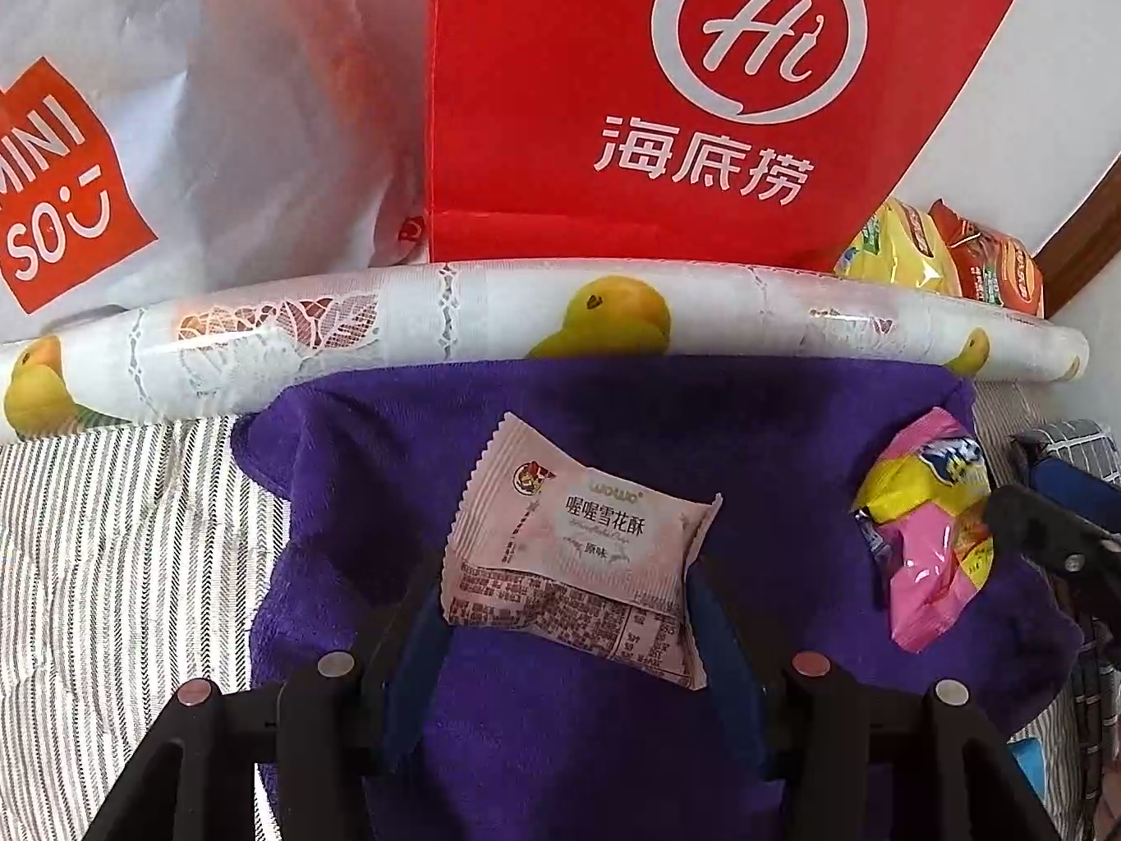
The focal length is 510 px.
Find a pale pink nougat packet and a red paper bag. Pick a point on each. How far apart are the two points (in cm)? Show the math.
Pale pink nougat packet: at (573, 554), depth ≈ 11.1 cm
Red paper bag: at (687, 61), depth ≈ 13.6 cm
Difference in the image plane ≈ 16.2 cm
Depth difference = 13.6 - 11.1 = 2.5 cm
Total distance = √(difference in the image plane² + depth difference²) = √(16.2² + 2.5²) = 16.4 cm
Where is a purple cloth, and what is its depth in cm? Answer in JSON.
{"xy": [569, 792], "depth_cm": 13.9}
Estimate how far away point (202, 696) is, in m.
0.059
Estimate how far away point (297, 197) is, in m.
0.154
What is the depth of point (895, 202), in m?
0.284
